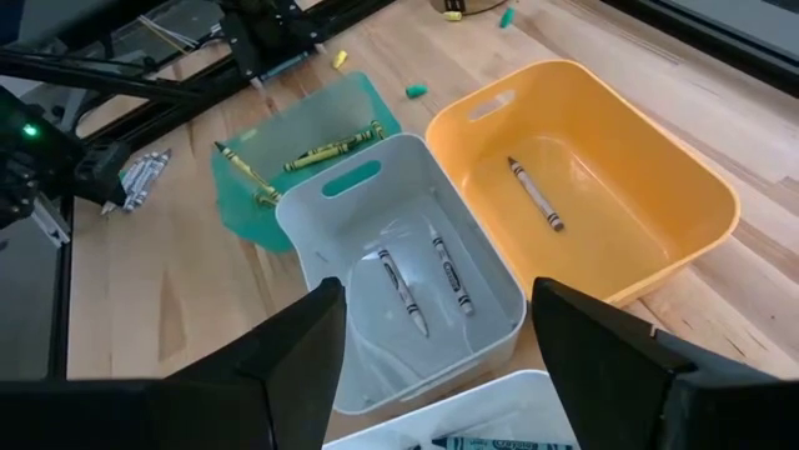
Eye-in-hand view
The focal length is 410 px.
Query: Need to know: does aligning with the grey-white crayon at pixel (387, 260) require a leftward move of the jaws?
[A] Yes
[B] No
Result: A
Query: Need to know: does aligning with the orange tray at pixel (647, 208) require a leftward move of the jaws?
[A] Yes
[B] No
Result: B
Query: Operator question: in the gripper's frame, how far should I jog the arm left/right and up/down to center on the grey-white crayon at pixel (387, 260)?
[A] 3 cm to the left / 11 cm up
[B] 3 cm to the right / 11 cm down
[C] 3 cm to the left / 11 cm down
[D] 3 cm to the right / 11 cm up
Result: C
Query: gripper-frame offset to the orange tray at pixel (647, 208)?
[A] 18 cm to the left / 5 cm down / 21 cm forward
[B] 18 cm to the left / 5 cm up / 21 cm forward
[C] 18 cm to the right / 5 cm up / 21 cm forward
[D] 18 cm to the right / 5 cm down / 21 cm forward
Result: D
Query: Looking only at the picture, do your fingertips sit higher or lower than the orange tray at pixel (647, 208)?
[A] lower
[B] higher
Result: A
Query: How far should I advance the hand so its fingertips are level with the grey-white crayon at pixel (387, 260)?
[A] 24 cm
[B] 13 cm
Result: A
